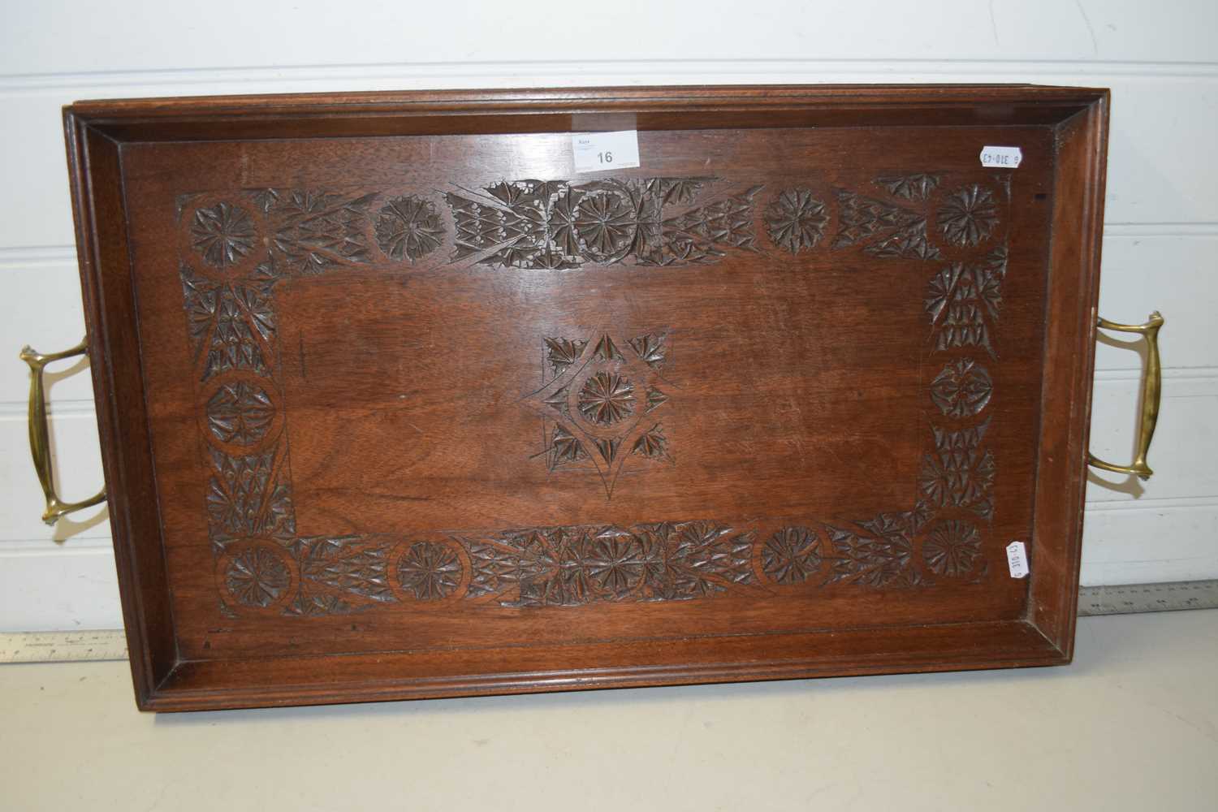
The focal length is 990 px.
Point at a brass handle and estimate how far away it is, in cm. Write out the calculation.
Position in the image: (45, 434)
Edges: (41, 353), (58, 519)
Apparent size = √((58 - 41)² + (519 - 353)²) = 167 px
Physical size ≈ 8.9 cm
Distance from the camera = focal length · physical size / apparent size = 990 · 8.9 / 167 = 52.8 cm
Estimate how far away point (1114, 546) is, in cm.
68.4
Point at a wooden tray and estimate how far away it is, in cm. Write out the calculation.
Position in the image: (591, 386)
Edges: (101, 401), (1088, 372)
Apparent size = √((1088 - 101)² + (401 - 372)²) = 987 px
Physical size ≈ 55.5 cm
Distance from the camera = focal length · physical size / apparent size = 990 · 55.5 / 987 = 55.7 cm
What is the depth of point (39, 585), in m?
0.645
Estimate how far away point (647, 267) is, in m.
0.550
